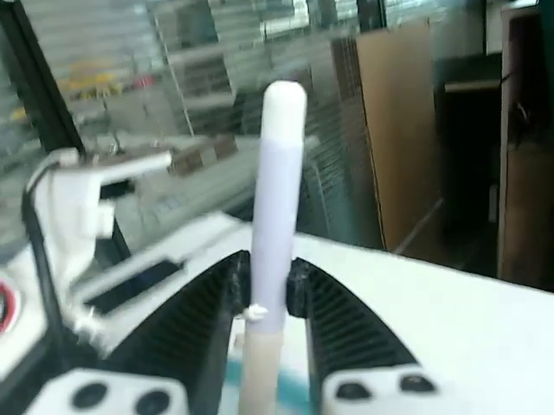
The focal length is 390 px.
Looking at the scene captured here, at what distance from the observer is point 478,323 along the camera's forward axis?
36.7 centimetres

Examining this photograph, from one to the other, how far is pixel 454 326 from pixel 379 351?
323 mm

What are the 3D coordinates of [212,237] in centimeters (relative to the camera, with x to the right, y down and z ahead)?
(-11.3, 4.6, 60.8)

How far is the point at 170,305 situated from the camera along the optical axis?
104mm

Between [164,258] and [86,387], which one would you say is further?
[164,258]

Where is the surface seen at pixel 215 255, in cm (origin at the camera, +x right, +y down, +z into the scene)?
(-10.0, 6.8, 55.8)

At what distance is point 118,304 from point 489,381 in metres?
0.419

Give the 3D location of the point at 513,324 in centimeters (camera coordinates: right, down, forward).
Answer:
(21.0, 10.7, 35.9)

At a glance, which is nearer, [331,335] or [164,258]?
[331,335]

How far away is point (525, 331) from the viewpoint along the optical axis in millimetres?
350

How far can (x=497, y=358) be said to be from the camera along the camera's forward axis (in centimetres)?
33.2

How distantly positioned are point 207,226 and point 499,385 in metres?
0.462

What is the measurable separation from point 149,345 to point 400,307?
1.168ft

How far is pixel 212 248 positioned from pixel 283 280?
18.25 inches

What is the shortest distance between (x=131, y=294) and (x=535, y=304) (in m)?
0.463

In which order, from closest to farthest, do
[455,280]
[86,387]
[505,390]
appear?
[86,387] < [505,390] < [455,280]

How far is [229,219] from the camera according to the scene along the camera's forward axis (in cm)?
65.0

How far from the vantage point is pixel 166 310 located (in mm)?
102

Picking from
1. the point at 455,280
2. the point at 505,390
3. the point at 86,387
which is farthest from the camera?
the point at 455,280

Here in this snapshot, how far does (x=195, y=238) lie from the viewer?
0.615 m

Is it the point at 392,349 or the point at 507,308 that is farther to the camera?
the point at 507,308

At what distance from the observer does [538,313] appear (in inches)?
14.39

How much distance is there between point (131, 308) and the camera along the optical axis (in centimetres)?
48.5
